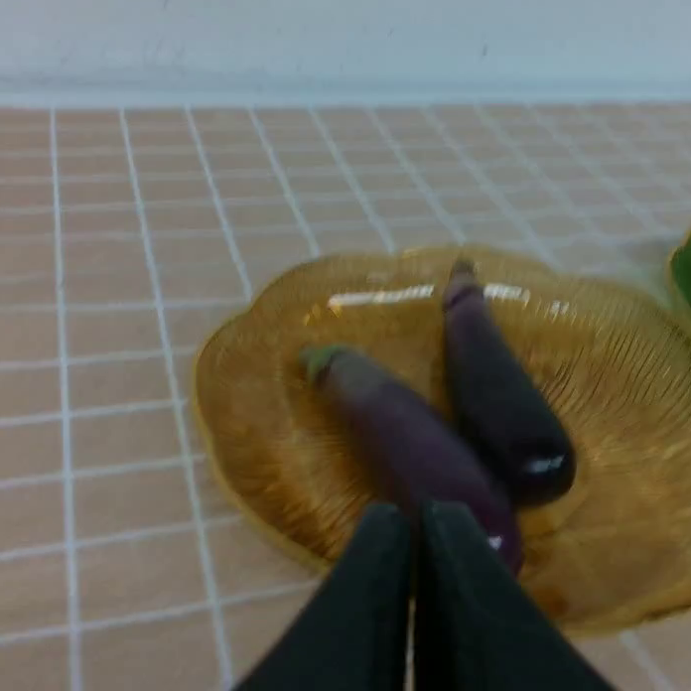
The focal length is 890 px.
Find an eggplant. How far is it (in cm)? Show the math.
Position in the image: (422, 466)
Endpoints: (379, 490), (449, 426)
Apparent span = √((449 − 379)² + (490 − 426)²) = 95 px
Real span ≈ 3.7 cm
Distance from the camera = focal length × real span ÷ apparent span = 890 × 3.7 ÷ 95 = 34.7 cm
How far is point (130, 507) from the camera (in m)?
0.351
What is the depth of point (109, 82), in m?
0.668
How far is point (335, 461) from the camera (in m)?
0.373
